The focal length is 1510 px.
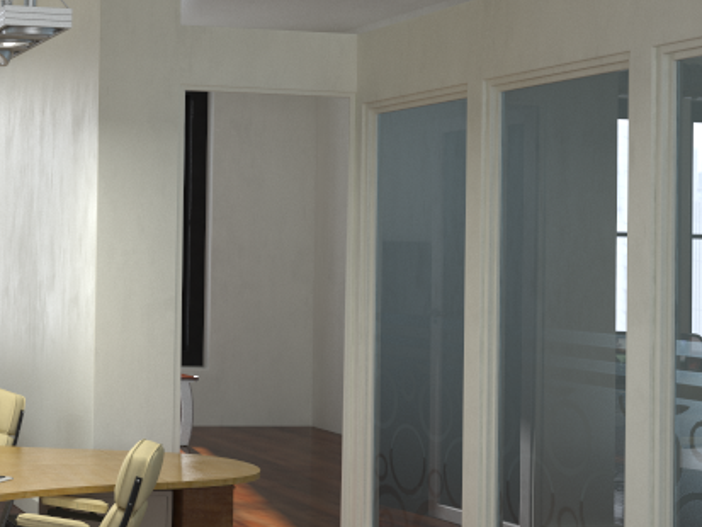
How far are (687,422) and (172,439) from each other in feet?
11.4

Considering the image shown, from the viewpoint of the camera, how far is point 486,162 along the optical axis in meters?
8.98

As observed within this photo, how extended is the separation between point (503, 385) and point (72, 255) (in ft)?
9.75

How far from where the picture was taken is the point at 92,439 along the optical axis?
9.60 m

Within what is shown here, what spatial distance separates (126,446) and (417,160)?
101 inches

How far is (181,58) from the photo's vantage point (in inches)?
387

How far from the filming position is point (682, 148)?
24.9ft

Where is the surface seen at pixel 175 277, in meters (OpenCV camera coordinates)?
(-1.11, 0.10, 9.84)

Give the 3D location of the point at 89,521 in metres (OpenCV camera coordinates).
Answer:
(-1.37, 1.38, 8.02)

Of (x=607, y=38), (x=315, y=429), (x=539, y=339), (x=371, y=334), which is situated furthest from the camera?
(x=315, y=429)

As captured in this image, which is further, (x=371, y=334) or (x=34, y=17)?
(x=371, y=334)

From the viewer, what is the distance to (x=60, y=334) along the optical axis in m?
10.3

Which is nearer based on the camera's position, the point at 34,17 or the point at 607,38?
the point at 34,17

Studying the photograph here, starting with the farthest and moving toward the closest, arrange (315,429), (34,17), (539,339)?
1. (315,429)
2. (539,339)
3. (34,17)

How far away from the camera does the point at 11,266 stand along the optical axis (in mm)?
11672

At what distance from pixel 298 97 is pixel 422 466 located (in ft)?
28.6

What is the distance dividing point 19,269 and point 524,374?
4.35m

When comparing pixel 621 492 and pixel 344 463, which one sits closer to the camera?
pixel 621 492

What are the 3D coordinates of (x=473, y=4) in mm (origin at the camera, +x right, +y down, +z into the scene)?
(668, -1487, 9082)

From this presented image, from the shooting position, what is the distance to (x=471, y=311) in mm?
9067

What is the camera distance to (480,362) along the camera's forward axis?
8988 millimetres

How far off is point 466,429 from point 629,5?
8.59ft

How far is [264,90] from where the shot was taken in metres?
10.1
